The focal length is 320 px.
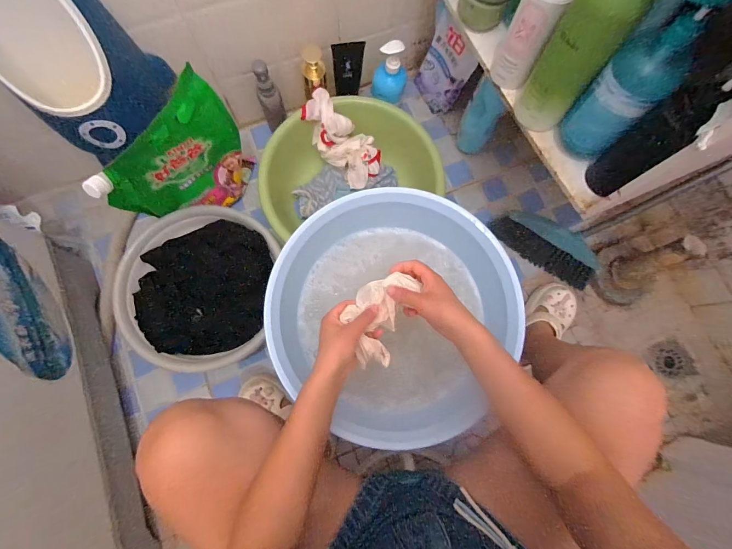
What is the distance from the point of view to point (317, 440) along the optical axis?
37.4 cm

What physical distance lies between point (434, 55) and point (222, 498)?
1.01m

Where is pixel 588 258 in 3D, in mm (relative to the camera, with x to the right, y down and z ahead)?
(567, -40, 818)

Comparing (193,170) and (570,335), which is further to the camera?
(570,335)

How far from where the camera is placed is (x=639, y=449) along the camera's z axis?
369 millimetres

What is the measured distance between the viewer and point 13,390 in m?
0.48

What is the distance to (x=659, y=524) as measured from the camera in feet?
0.92

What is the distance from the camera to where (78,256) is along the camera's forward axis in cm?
75.6

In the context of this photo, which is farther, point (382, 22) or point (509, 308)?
point (382, 22)

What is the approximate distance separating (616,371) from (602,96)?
1.163 ft

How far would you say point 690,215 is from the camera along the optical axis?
30.67 inches

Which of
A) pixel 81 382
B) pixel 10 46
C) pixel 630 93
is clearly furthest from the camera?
pixel 81 382

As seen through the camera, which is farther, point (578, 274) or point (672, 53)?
point (578, 274)

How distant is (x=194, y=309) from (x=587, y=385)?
0.73 meters

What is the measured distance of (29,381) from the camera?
0.50 meters

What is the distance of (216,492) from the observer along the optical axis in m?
0.35

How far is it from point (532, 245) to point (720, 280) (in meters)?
0.44

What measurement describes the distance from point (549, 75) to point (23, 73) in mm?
796

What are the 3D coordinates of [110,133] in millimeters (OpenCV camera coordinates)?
(-470, -260, 590)

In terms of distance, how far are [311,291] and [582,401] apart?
0.43 m

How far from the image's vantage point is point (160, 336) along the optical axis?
0.68 m

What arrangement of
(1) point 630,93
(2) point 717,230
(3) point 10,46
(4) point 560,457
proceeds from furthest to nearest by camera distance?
(2) point 717,230 > (3) point 10,46 > (1) point 630,93 > (4) point 560,457

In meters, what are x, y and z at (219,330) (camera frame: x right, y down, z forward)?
(-0.330, 0.127, 0.723)
